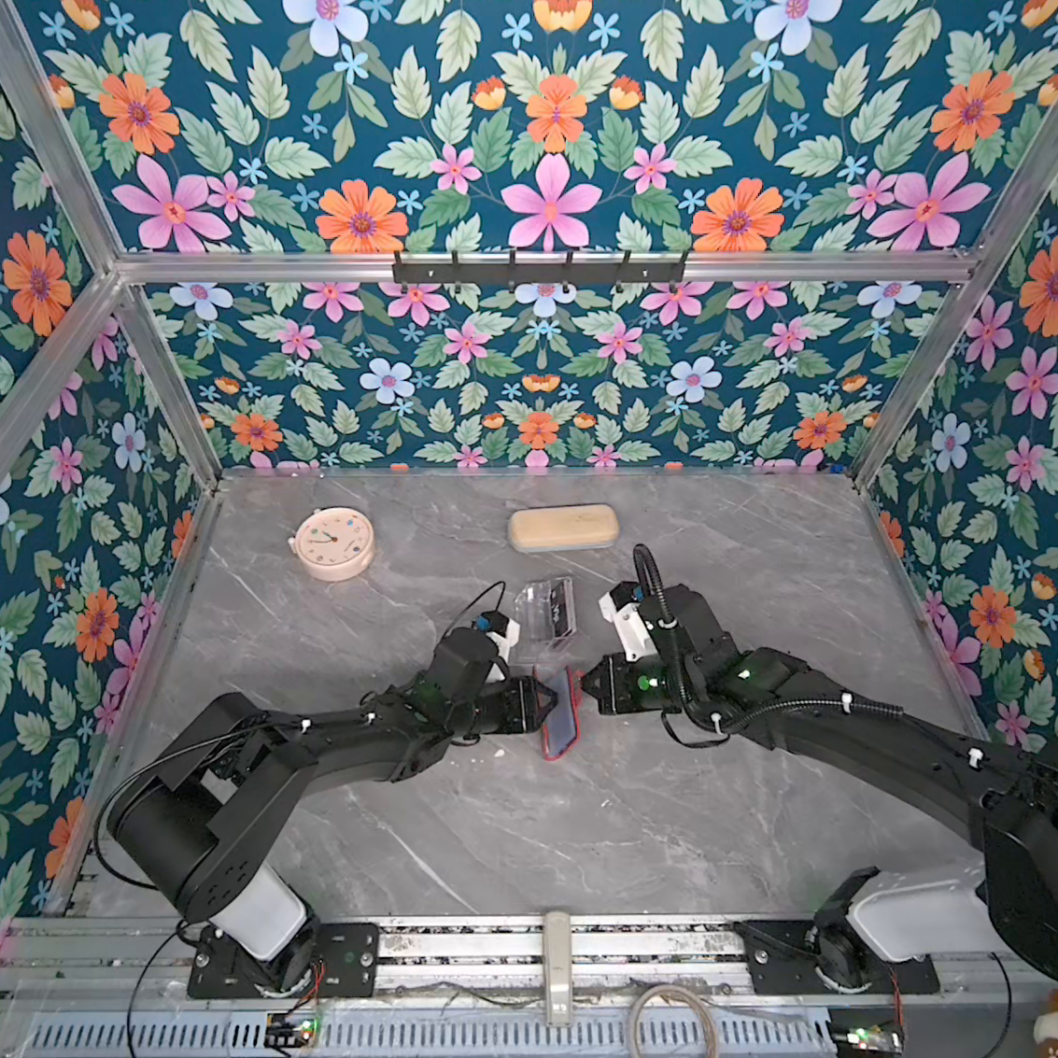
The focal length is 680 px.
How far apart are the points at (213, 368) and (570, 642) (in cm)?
71.5
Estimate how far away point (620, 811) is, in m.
0.865
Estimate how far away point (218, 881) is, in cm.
46.1
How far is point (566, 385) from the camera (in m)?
1.132
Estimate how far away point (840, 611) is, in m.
1.049
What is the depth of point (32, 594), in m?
0.836
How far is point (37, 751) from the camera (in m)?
0.839
